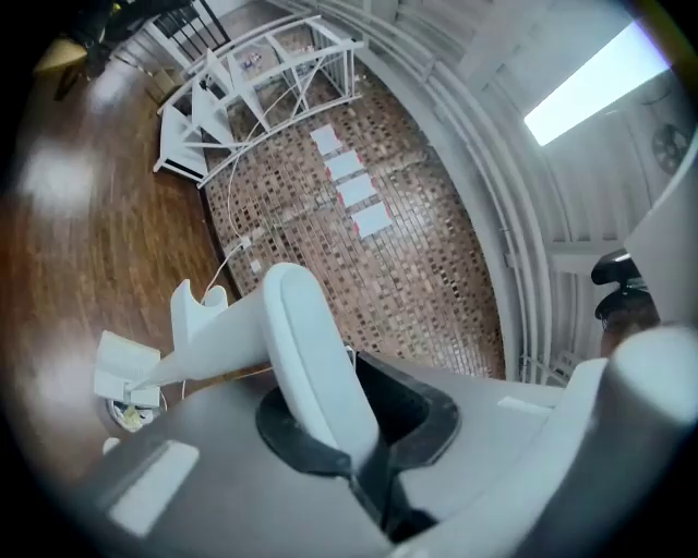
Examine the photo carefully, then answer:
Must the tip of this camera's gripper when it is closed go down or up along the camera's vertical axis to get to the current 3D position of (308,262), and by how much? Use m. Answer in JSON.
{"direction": "up", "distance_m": 0.153}

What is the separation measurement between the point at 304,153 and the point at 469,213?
1.616 m

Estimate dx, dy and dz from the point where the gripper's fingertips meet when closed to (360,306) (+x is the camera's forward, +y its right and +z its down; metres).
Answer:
(1.293, 0.078, 0.232)

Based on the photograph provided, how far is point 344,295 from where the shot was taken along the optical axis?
139.8 cm

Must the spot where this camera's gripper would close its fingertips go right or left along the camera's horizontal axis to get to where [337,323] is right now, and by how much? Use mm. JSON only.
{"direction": "left", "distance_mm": 122}

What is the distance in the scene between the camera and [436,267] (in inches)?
53.57

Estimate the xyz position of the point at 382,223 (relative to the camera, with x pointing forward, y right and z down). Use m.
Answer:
(1.334, 0.265, -0.417)

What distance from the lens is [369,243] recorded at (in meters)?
1.353

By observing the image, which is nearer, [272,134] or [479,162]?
[479,162]

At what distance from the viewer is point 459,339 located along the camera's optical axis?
1417 mm

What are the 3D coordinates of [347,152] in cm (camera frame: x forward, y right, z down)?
(127.2, -2.8, -108.2)

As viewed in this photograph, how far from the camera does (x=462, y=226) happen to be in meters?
1.318

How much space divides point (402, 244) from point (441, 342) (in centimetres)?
102.1

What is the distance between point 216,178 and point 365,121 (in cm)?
161.6

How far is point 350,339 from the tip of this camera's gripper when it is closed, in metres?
1.426

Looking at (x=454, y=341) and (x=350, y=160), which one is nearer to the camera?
(x=350, y=160)

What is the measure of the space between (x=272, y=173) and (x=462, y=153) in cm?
186.5

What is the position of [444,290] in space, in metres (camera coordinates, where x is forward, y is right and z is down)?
(1.378, 0.851, 0.152)

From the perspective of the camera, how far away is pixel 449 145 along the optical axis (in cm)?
123.4

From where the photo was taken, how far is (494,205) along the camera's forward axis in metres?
1.284

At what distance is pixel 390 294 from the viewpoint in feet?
4.558

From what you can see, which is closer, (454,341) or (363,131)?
(363,131)

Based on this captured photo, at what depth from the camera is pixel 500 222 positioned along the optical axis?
51.19 inches

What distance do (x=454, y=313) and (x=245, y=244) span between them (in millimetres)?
2057

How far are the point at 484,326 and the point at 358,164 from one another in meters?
2.016
